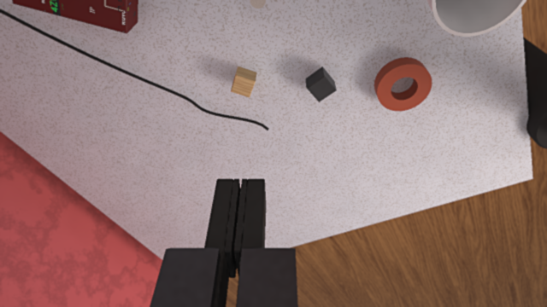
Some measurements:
depth of the point at (x=508, y=195) Answer: 61.2 inches
Give me the range from the camera to the block located at (x=244, y=82). Answer: 16.4 inches
Need depth of the point at (x=506, y=154) from the camera. Answer: 20.1 inches
Tell me how far into the scene the point at (x=528, y=170) sits, measured from the camera. Answer: 20.8 inches
What distance is the point at (x=182, y=60) from the camera at? Answer: 16.8 inches
How far is it from the block located at (x=244, y=82) over to the point at (x=508, y=195)? Answer: 63.1 inches
What's the range from the camera to the point at (x=399, y=171)? Answer: 21.1 inches
Depth of the point at (x=227, y=300) from the viewer? Answer: 88.2 inches
